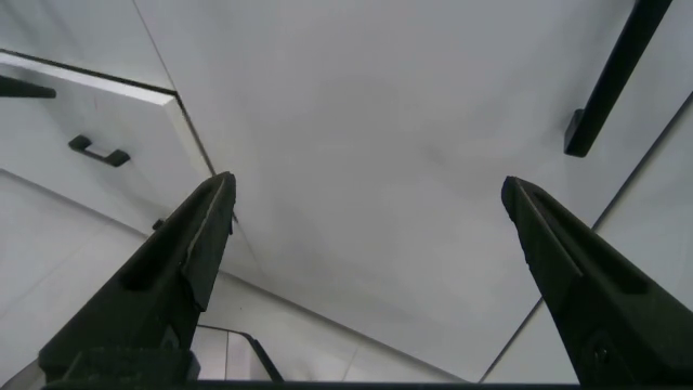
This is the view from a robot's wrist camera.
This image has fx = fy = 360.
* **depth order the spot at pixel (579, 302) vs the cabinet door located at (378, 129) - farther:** the cabinet door located at (378, 129)
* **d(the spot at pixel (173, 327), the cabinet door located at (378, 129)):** 22.7 cm
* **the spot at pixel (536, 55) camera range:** 19.7 cm
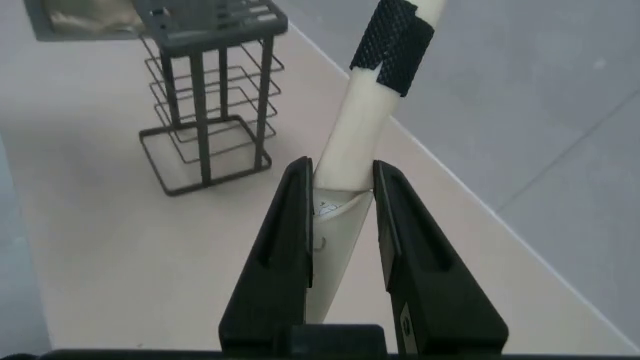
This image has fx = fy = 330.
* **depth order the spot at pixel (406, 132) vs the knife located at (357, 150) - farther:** the spot at pixel (406, 132)
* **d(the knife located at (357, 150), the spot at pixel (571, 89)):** 44.2 cm
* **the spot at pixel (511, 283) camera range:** 47.4 cm
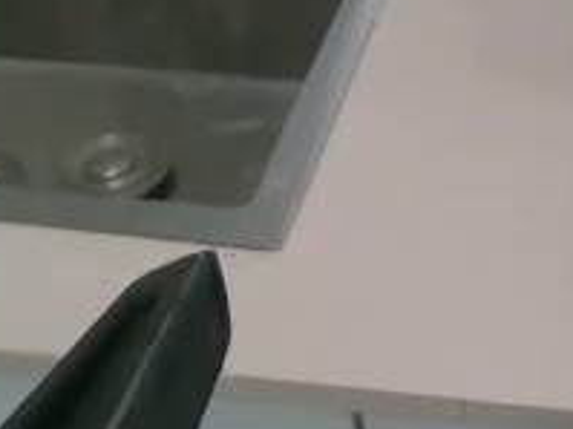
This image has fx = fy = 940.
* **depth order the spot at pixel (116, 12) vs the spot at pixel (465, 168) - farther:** the spot at pixel (116, 12)
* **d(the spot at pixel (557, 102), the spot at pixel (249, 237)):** 16.3 cm
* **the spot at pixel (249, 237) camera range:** 39.8 cm
